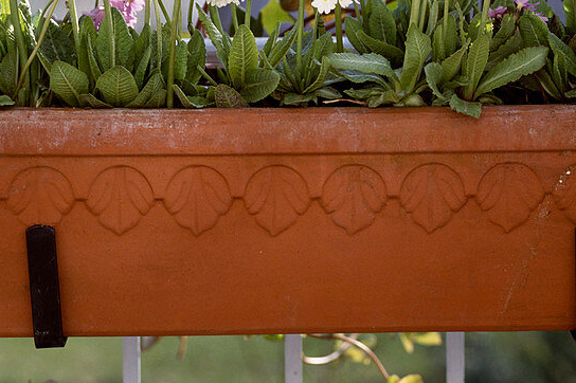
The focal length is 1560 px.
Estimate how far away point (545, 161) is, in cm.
103.9
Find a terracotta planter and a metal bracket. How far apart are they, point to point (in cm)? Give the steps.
Terracotta planter: at (315, 218), depth ≈ 104.6 cm
Metal bracket: at (45, 287), depth ≈ 103.9 cm
Offset in the image plane ≈ 18.6 cm
Depth offset = 104.6 - 103.9 = 0.7 cm
Total distance = sqrt(offset in the image plane^2 + depth offset^2) = sqrt(18.6^2 + 0.7^2) = 18.6 cm
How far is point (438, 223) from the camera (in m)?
1.045
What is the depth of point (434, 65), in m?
1.039
